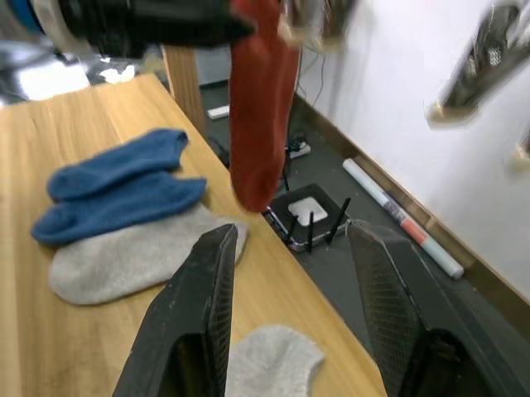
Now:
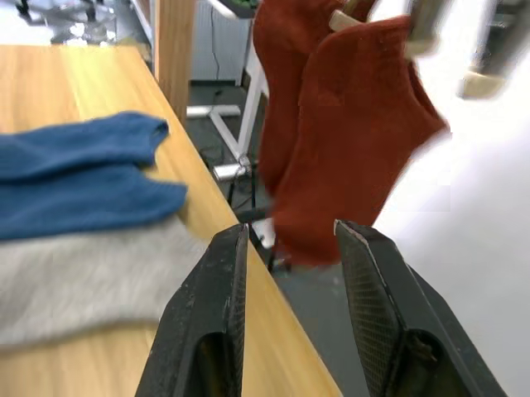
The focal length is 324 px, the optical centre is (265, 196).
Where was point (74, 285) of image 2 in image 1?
[136, 259]
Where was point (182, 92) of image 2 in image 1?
[196, 101]
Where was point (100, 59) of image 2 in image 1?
[128, 92]
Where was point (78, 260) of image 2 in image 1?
[136, 242]
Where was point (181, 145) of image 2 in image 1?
[199, 148]
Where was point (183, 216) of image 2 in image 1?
[205, 201]
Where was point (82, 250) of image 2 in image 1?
[137, 235]
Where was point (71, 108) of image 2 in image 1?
[113, 135]
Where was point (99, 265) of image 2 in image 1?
[151, 244]
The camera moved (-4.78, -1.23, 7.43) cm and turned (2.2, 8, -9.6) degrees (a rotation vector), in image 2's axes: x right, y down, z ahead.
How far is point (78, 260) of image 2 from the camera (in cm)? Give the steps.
Match in image 1: (136, 242)
Lens distortion: small
Without the rotation = (136, 242) rotated by (-2.2, -8, 9.6) degrees = (72, 231)
Disparity in y = 231 − 260 = -29 px
Pixels from centre = 231 − 196 = 35 px
Depth = (focal length × move down − pixels from centre × move ahead) ÷ disparity = (324 × (-1.23) − 35 × 7.43) ÷ (-29) = (-398.52 − 260.05) ÷ (-29) = -658.57 ÷ (-29) = 22.7 cm
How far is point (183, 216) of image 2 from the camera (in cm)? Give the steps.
Match in image 1: (205, 201)
Lens distortion: small
Without the rotation = (205, 201) rotated by (-2.2, -8, 9.6) degrees = (156, 199)
Disparity in x = 156 − 183 = -27 px
Pixels from centre = 156 − 265 = -109 px
Depth = (focal length × move right − pixels from centre × move ahead) ÷ disparity = (324 × (-4.78) − (-109) × 7.43) ÷ (-27) = (-1548.72 − (-809.87)) ÷ (-27) = -738.85 ÷ (-27) = 27.4 cm
